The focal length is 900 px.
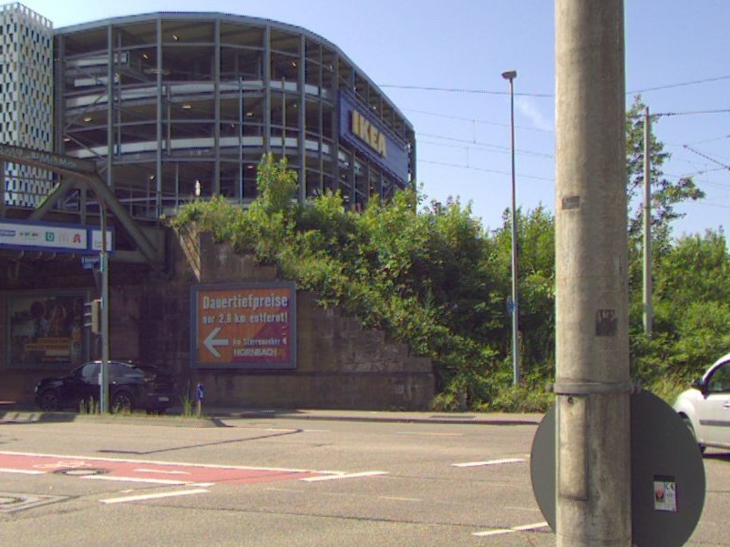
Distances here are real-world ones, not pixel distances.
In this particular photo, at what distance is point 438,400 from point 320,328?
457 centimetres

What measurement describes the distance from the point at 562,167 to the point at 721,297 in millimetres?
38908

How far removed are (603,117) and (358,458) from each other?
11.8 m

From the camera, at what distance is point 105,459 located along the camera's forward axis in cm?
1397

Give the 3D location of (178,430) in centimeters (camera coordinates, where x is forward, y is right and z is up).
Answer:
(2049, -436, -352)

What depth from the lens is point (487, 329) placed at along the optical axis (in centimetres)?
3145

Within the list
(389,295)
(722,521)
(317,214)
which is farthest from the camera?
(317,214)

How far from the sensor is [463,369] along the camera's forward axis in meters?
28.9

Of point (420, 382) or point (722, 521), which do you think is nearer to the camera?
point (722, 521)

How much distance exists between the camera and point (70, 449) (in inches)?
619

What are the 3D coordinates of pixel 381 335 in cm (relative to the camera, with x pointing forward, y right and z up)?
(2947, 48, -194)

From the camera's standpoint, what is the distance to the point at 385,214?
33.6 m

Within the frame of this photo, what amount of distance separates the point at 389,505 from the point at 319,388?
66.1ft

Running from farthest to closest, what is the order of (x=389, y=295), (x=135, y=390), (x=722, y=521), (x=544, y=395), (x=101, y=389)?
1. (x=389, y=295)
2. (x=135, y=390)
3. (x=101, y=389)
4. (x=722, y=521)
5. (x=544, y=395)

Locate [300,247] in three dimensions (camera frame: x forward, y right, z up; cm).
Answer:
(3212, -236, 89)

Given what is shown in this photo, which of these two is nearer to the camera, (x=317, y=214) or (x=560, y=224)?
(x=560, y=224)

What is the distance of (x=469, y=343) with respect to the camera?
30661 mm

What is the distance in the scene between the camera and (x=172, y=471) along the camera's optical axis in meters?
12.6

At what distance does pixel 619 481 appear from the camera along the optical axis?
3033 mm

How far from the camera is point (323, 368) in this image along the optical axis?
97.5ft

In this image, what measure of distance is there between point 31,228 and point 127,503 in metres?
21.8

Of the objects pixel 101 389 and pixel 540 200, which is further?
pixel 101 389

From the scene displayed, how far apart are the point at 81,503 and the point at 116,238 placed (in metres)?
24.2
